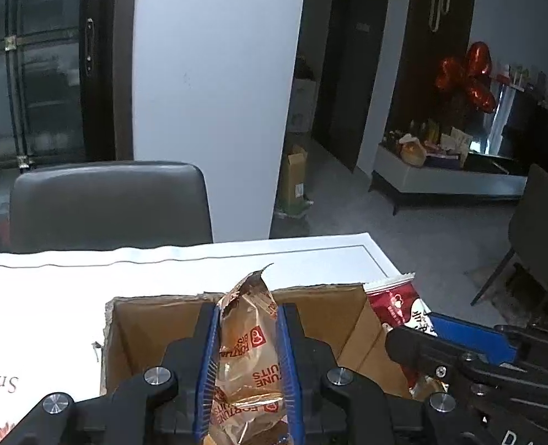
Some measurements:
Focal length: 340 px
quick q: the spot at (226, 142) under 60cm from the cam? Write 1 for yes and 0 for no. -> 0
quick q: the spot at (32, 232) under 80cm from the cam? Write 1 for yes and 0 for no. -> 1
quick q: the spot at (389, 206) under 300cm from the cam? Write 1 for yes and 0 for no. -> 1
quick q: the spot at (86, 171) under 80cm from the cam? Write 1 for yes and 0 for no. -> 1
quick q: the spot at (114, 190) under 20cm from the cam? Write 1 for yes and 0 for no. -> 0
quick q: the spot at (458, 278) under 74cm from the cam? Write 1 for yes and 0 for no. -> 0
